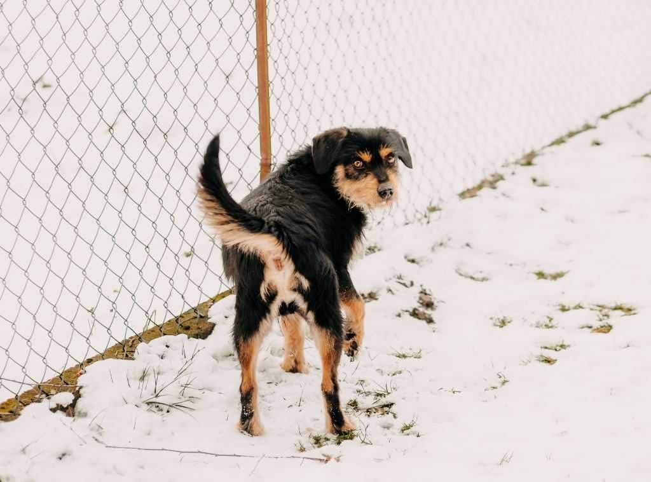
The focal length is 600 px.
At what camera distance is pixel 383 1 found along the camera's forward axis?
8.14 metres

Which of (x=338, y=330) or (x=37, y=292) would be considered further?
(x=37, y=292)

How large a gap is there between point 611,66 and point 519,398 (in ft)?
23.4

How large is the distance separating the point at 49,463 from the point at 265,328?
3.43 feet

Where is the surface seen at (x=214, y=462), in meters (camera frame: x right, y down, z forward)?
(-0.48, 0.97, 2.61)

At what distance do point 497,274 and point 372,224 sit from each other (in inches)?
45.3

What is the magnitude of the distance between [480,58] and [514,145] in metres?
2.11

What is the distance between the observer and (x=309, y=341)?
3877 mm

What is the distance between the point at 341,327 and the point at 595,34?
820cm

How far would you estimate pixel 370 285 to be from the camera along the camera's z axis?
173 inches

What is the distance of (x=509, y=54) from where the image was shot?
348 inches

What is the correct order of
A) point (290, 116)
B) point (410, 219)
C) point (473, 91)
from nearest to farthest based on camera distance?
point (410, 219) → point (290, 116) → point (473, 91)

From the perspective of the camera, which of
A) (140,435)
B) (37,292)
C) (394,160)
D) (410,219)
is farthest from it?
(410,219)

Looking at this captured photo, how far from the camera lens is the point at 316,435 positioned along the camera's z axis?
287cm

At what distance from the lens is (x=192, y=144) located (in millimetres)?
6094

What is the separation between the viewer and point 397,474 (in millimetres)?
2490

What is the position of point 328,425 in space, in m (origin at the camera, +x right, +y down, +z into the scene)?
(0.01, 0.88, 2.87)

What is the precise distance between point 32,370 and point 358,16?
6701 millimetres

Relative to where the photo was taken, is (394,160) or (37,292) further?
(37,292)

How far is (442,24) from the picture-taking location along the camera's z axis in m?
8.79

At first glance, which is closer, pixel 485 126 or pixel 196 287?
pixel 196 287

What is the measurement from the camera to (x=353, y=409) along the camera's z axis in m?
3.12

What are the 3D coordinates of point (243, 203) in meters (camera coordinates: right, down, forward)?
(-0.42, -0.19, 3.05)
